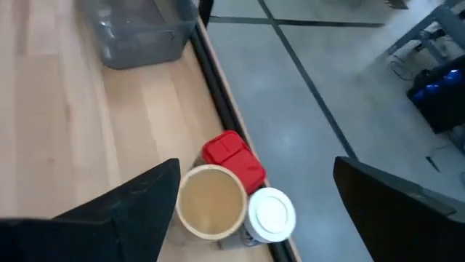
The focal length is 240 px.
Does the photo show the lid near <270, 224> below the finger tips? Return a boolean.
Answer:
True
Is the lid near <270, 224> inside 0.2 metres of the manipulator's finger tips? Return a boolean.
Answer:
True
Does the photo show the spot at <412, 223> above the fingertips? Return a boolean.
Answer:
False
